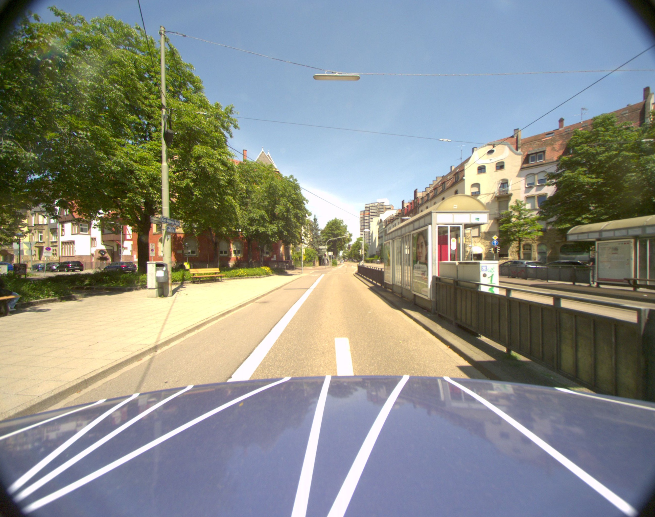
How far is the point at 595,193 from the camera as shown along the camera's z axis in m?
18.7

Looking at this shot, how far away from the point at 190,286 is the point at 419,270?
12.2 m

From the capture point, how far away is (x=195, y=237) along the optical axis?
32258 mm

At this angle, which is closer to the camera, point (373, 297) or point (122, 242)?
point (373, 297)

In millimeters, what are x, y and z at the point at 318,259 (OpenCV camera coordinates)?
(-2350, -287, 50259)

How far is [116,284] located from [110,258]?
141ft

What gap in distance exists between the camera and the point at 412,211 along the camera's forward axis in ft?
214

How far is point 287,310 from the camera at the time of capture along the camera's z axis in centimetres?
754

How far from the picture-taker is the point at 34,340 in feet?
14.6

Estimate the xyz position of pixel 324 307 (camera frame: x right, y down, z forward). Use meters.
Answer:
(-0.14, 1.61, 7.99)

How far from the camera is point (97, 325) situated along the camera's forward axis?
5.49 meters

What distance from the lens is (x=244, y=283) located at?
15.0 m

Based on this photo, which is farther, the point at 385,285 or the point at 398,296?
the point at 385,285

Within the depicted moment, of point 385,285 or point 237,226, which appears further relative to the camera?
point 237,226

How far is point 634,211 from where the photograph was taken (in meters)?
17.9

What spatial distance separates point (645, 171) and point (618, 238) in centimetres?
1360

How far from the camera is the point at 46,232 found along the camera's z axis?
45.2 meters

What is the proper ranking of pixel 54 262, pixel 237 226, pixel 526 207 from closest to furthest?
pixel 237 226 → pixel 526 207 → pixel 54 262

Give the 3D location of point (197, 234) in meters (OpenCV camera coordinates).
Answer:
(-16.86, -3.47, 29.52)

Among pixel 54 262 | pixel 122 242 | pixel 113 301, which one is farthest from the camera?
pixel 54 262

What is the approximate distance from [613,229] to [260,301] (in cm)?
1425

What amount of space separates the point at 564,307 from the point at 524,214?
103ft

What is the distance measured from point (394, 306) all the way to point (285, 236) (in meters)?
16.0
